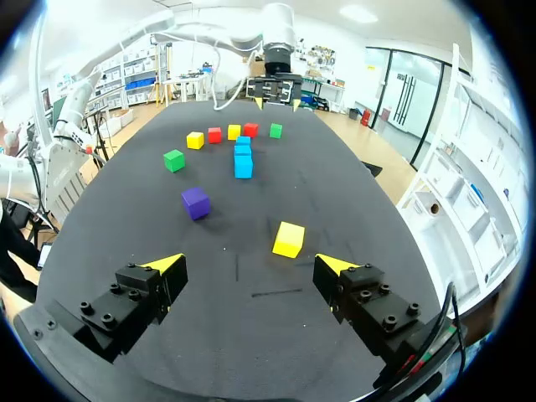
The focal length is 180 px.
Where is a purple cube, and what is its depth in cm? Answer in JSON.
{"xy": [196, 201], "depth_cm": 22.3}
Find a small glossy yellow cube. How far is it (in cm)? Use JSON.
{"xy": [233, 131], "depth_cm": 41.8}
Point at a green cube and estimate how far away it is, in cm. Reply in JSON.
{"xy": [173, 159], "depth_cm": 29.7}
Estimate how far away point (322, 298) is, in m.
0.169
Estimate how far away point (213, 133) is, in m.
0.396
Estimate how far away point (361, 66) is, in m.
3.305
